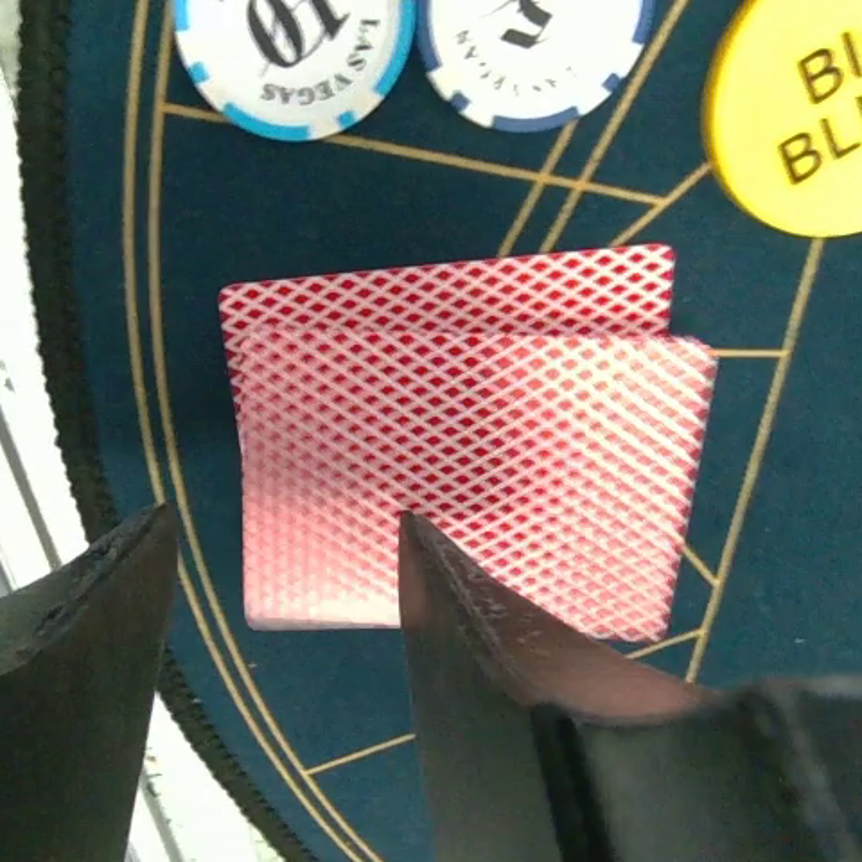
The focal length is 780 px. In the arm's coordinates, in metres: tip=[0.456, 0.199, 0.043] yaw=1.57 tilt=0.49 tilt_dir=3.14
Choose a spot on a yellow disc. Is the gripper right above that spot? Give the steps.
Yellow disc: at (861, 85)
Where the gripper would land: (290, 480)
Offset right in the image ≈ 0.098 m
Offset up in the image ≈ 0.080 m
Image right, in the arm's axes = (cos(yaw), sin(yaw)) = (cos(1.57), sin(1.57)) = (0.001, 1.000)
Image up, in the arm's axes = (-sin(yaw), cos(yaw)) = (-1.000, 0.001)
Move = offset right × image right + offset up × image up = 0.098 × (0.001, 1.000) + 0.080 × (-1.000, 0.001) = (-0.080, 0.098) m
Goal = tip + move = (0.456, 0.199) + (-0.080, 0.098) = (0.376, 0.297) m
Length of the move = √((-0.080)² + 0.098²) = 0.127 m
Lined up (within 0.02 m)? 0.127 ≥ 0.02, so no
